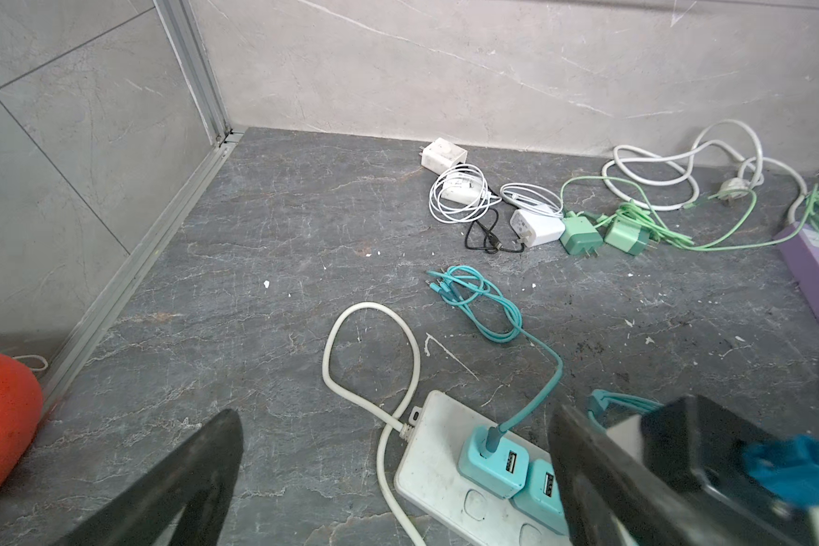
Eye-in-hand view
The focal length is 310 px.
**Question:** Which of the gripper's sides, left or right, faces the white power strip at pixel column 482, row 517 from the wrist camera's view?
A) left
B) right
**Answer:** B) right

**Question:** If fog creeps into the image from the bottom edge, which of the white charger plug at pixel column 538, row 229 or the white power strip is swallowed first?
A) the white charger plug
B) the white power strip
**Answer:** B) the white power strip

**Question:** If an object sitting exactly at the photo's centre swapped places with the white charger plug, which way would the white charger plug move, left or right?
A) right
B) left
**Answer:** B) left

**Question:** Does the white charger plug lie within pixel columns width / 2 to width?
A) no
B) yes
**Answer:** B) yes

